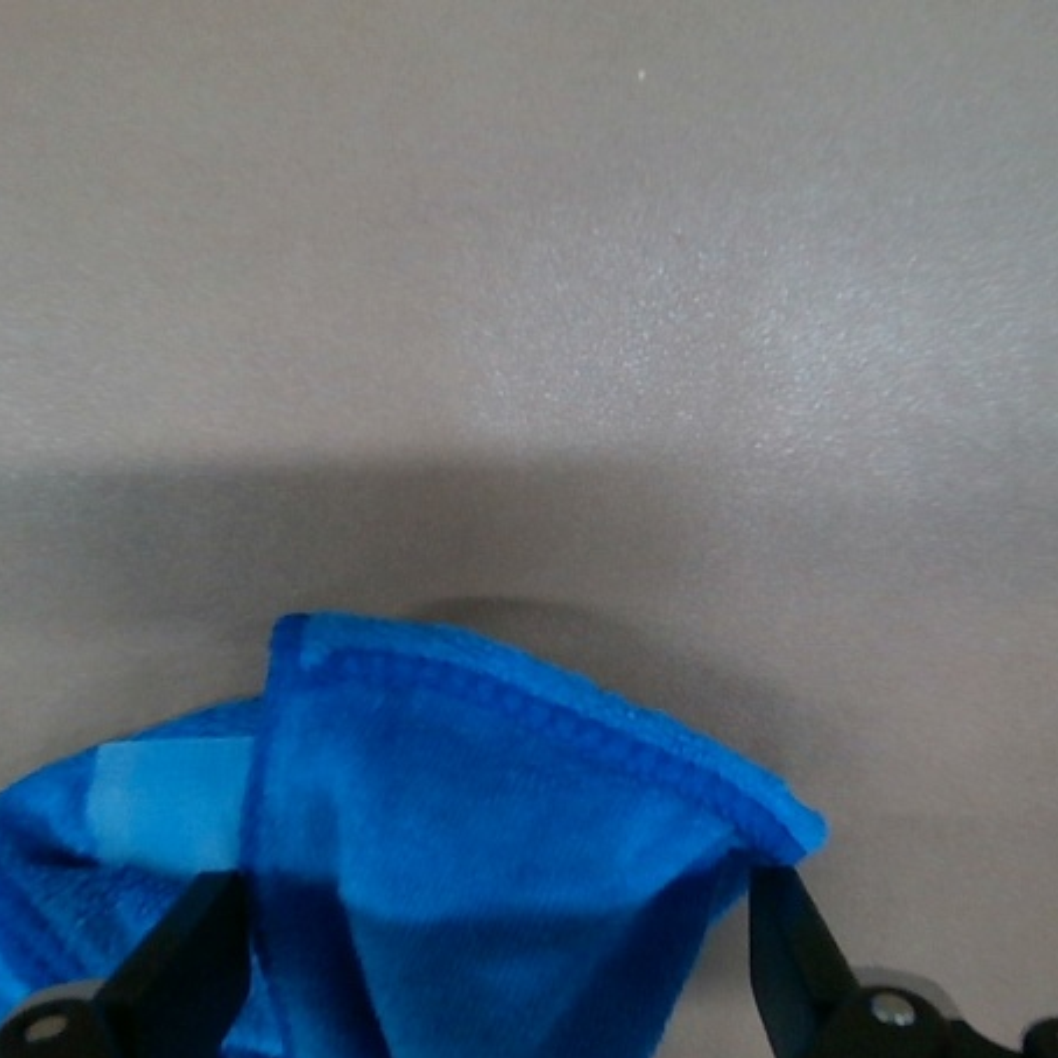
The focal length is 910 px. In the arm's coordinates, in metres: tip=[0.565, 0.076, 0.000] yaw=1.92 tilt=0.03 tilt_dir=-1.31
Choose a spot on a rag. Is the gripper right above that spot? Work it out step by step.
Rag: pixel (485, 816)
Spot straight below the gripper: (498, 891)
Error right in the image ≈ 0.001 m
Error up in the image ≈ 0.023 m
Image right, in the arm's axes = (cos(yaw), sin(yaw)) = (cos(1.92), sin(1.92)) = (-0.342, 0.940)
Image up, in the arm's axes = (-sin(yaw), cos(yaw)) = (-0.940, -0.342)
Move = error right × image right + error up × image up = 0.001 × (-0.342, 0.940) + 0.023 × (-0.940, -0.342) = (-0.022, -0.007) m
New position = tip + move = (0.565, 0.076) + (-0.022, -0.007) = (0.543, 0.069) m
Length of the move = √((-0.022)² + (-0.007)²) = 0.023 m
Lined up (within 0.02 m)? 0.023 ≥ 0.02, so no
